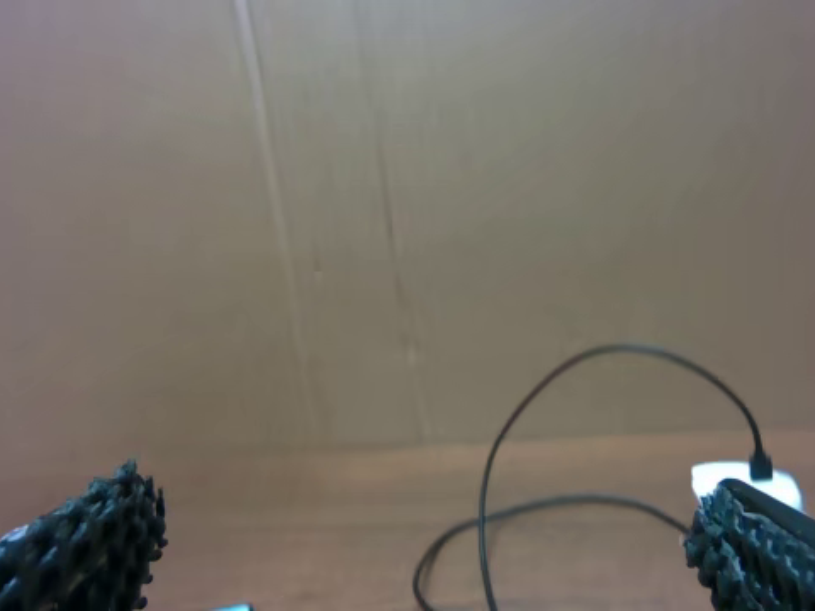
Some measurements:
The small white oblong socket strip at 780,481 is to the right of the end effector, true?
yes
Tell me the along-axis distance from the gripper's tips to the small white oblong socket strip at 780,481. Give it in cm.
24.0 cm
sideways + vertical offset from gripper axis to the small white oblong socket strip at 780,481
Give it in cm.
right by 24.6 cm and down by 21.3 cm
